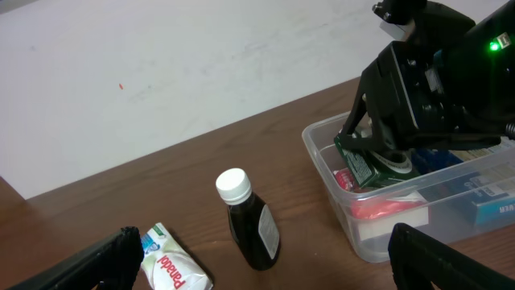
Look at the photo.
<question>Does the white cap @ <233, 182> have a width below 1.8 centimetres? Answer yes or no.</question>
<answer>no</answer>
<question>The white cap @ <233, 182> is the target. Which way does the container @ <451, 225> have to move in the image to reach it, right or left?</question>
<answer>left</answer>
